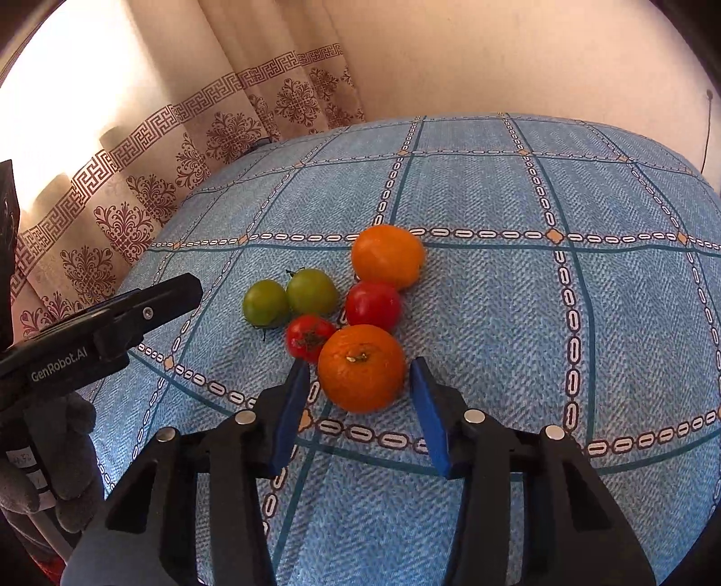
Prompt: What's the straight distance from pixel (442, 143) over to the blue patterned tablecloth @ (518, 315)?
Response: 224 mm.

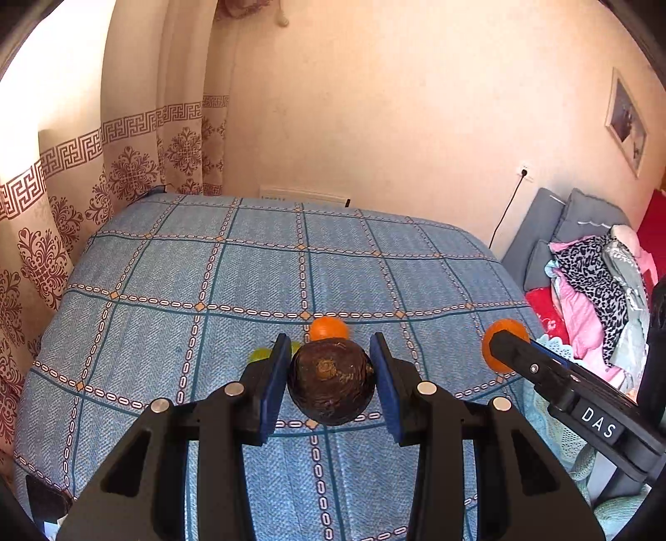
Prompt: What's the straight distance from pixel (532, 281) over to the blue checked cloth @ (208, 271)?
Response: 1640 mm.

